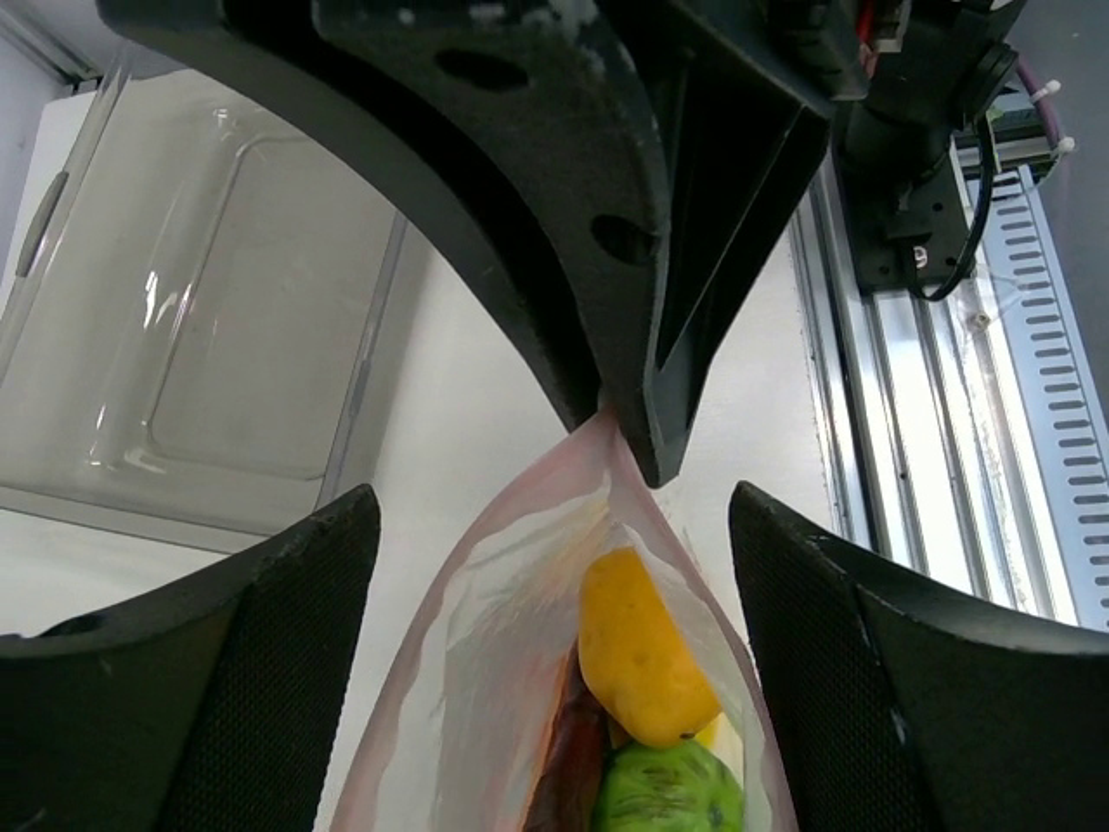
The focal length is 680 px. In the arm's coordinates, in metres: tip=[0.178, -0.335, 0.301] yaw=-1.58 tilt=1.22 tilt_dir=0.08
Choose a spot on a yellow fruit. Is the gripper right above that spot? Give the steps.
Yellow fruit: at (642, 671)
Spot straight below the gripper: (552, 501)
Gap right in the image ≈ -0.003 m
Gap up in the image ≈ -0.039 m
Image right, in the arm's axes = (cos(yaw), sin(yaw)) = (cos(-1.58), sin(-1.58)) = (-0.009, -1.000)
Image up, in the arm's axes = (-sin(yaw), cos(yaw)) = (1.000, -0.009)
Move = gap right × image right + gap up × image up = -0.003 × (-0.009, -1.000) + (-0.039) × (1.000, -0.009) = (-0.039, 0.003) m
Goal = tip + move = (0.178, -0.335) + (-0.039, 0.003) = (0.139, -0.332) m
Length of the move = √((-0.039)² + 0.003²) = 0.039 m
Lined up (within 0.02 m)? 0.039 ≥ 0.02, so no
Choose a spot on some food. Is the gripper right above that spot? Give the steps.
Food: at (655, 789)
Spot straight below the gripper: (552, 501)
Gap right in the image ≈ -0.001 m
Gap up in the image ≈ -0.087 m
Image right, in the arm's axes = (cos(yaw), sin(yaw)) = (cos(-1.58), sin(-1.58)) = (-0.009, -1.000)
Image up, in the arm's axes = (-sin(yaw), cos(yaw)) = (1.000, -0.009)
Move = gap right × image right + gap up × image up = -0.001 × (-0.009, -1.000) + (-0.087) × (1.000, -0.009) = (-0.087, 0.002) m
Goal = tip + move = (0.178, -0.335) + (-0.087, 0.002) = (0.091, -0.333) m
Length of the move = √((-0.087)² + 0.002²) = 0.087 m
Lined up (within 0.02 m)? 0.087 ≥ 0.02, so no
